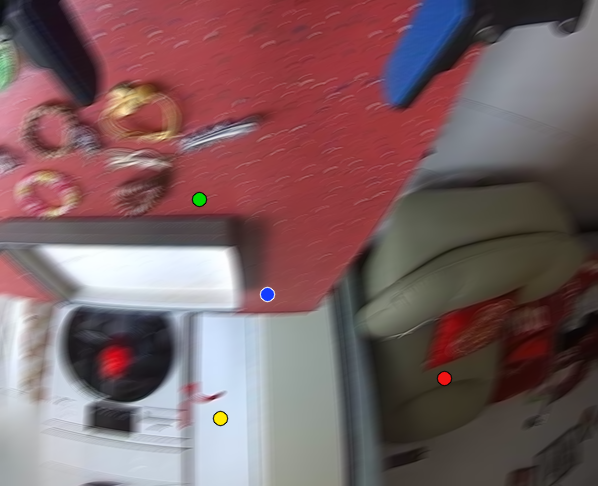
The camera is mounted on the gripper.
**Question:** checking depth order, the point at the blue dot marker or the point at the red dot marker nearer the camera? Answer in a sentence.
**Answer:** For the point at the blue dot marker versus the point at the red dot marker, closer to the camera is the point at the blue dot marker.

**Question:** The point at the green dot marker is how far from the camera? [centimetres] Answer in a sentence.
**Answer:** The range from the camera to the point at the green dot marker is 30.6 centimeters.

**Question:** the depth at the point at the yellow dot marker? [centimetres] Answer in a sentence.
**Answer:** Along the camera's viewing axis, the point at the yellow dot marker is 119.2 centimeters out.

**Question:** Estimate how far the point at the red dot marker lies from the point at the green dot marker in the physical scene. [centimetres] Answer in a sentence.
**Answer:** The point at the green dot marker and the point at the red dot marker sit about 153.8 centimeters from each other.

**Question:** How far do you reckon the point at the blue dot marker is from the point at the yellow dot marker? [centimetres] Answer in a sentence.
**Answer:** The distance of the point at the blue dot marker from the point at the yellow dot marker is about 93.0 centimeters.

